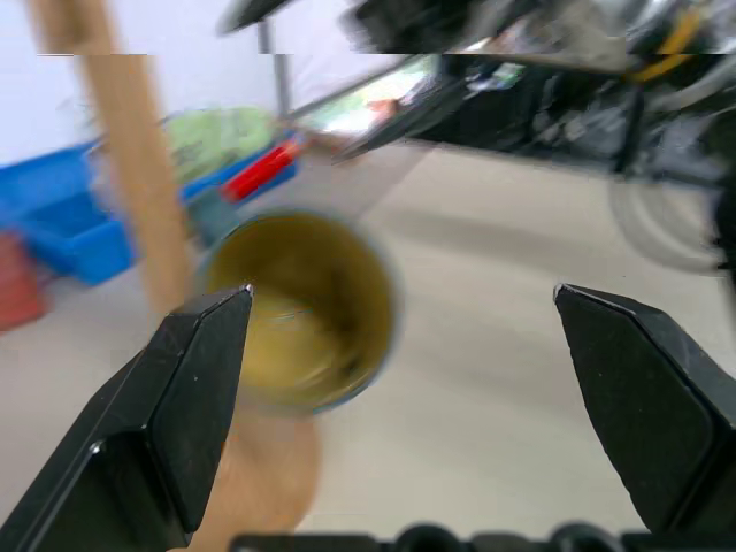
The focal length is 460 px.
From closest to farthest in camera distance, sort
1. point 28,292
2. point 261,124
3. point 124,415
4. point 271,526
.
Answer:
point 124,415, point 271,526, point 28,292, point 261,124

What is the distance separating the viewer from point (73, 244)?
405 mm

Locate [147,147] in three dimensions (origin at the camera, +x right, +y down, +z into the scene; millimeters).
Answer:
(-81, -49, 167)

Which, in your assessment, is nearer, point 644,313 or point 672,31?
point 644,313

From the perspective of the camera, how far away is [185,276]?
19.1cm

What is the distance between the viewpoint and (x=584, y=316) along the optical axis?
0.091 metres

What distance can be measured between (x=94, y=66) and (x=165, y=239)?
6.5 centimetres

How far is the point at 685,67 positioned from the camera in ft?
0.895

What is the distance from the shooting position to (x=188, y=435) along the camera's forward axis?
6.8 centimetres

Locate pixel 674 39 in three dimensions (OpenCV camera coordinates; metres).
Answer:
(0.184, -0.143, 0.266)

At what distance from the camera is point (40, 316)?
0.408 m

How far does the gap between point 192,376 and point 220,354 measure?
0.042 feet

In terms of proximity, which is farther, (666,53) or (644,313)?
(666,53)

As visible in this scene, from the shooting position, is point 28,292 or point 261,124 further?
point 261,124

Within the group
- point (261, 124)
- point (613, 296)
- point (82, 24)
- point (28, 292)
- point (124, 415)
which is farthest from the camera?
point (261, 124)

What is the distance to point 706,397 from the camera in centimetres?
6.2

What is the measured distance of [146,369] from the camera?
6.7cm

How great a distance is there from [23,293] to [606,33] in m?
0.486

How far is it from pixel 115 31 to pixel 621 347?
17.4 centimetres

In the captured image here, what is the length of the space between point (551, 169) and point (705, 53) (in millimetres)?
458

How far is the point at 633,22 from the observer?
0.863 ft

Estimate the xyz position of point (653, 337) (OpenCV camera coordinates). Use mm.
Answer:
(46, 9, 72)

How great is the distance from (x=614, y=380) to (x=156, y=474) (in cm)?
7.7
